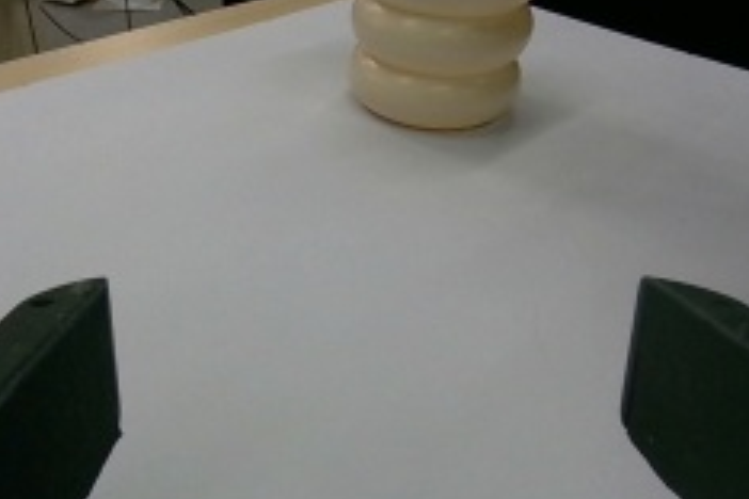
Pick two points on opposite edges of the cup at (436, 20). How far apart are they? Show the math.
Actual size ≈ 9.7 cm
Opposite edges: (352, 15), (531, 27)
Size in pixels = √((531 − 352)² + (27 − 15)²) = 179 px
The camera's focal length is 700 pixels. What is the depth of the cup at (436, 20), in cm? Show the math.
Depth = focal length × actual size / size in pixels = 700 × 9.7 / 179 = 37.9 cm
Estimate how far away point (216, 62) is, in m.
0.476
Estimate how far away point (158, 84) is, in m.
0.441
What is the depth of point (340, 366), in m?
0.256
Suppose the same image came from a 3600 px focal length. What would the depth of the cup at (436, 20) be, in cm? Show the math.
Depth = focal length × actual size / size in pixels = 3600 × 9.7 / 179 = 195.1 cm
